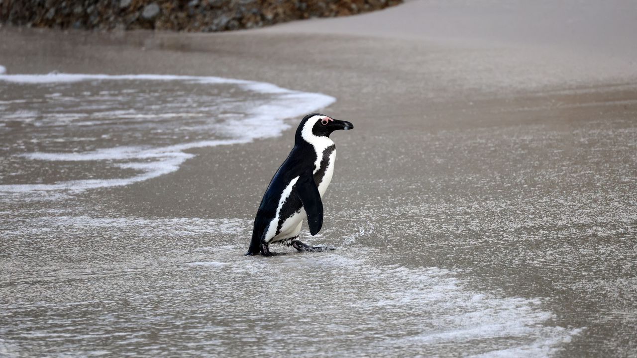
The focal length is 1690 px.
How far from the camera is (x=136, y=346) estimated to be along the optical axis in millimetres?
5266

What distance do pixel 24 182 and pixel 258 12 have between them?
68.7 ft

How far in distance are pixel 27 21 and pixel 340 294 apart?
34384 millimetres

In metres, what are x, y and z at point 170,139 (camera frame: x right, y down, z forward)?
(-1.21, -0.32, 13.78)

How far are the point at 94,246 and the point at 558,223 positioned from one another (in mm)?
2178

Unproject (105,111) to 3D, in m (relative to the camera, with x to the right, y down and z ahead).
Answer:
(-2.14, -0.68, 16.95)

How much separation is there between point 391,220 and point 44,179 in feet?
11.0

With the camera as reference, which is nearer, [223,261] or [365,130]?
[223,261]

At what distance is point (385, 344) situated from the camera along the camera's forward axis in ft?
17.1

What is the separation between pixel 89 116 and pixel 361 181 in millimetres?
6586

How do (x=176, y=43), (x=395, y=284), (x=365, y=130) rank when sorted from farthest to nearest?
(x=176, y=43), (x=365, y=130), (x=395, y=284)

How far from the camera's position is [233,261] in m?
7.20

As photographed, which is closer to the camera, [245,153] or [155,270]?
[155,270]

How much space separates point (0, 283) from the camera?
22.1 feet

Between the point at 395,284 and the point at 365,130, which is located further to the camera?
the point at 365,130

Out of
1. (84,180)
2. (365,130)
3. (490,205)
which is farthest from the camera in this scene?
(365,130)

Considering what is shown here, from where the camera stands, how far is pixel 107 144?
528 inches

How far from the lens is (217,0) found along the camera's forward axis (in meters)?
33.0

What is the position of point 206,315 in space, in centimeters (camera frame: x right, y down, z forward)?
(-39, 47, 584)

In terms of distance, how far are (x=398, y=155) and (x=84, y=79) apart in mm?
10953

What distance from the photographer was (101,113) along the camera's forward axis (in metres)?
16.7

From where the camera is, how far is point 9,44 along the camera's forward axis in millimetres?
30953

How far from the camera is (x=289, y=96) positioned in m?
18.1
